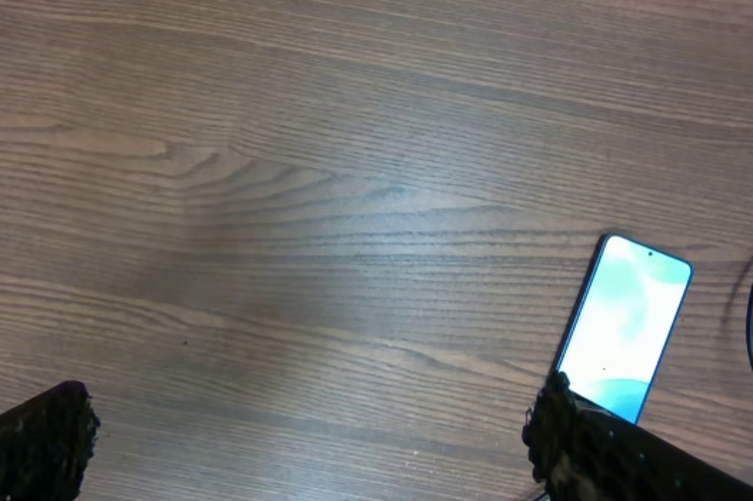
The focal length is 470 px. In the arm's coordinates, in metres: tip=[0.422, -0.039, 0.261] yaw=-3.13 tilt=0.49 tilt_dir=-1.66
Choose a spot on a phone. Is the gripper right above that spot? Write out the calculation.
Phone: at (635, 289)
Going straight down, the gripper lands at: (299, 298)
Gap right in the image ~ 0.263 m
Gap up in the image ~ 0.010 m
Image right, in the arm's axes = (cos(yaw), sin(yaw)) = (cos(-3.13), sin(-3.13)) = (-1.000, -0.012)
Image up, in the arm's axes = (-sin(yaw), cos(yaw)) = (0.012, -1.000)
Move = gap right * image right + gap up * image up = 0.263 * (-1.000, -0.012) + 0.010 * (0.012, -1.000) = (-0.263, -0.013) m
New position = tip + move = (0.422, -0.039) + (-0.263, -0.013) = (0.159, -0.052) m
Distance to move = sqrt((-0.263)**2 + (-0.013)**2) = 0.263 m
Lined up (within 0.02 m)? 0.263 >= 0.02, so no
